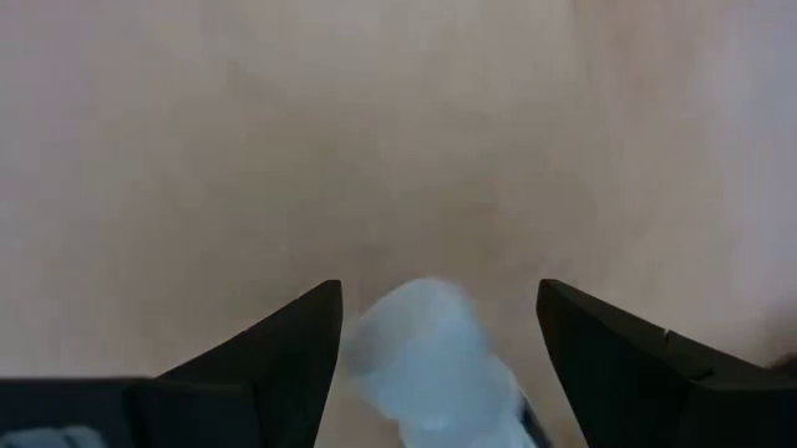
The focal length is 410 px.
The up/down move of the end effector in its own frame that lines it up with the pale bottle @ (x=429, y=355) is 1.1 in down.
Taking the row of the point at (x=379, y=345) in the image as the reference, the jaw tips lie above it.
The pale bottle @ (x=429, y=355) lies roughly 1.2 in from the fingertips.
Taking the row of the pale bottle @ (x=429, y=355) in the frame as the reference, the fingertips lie above it.
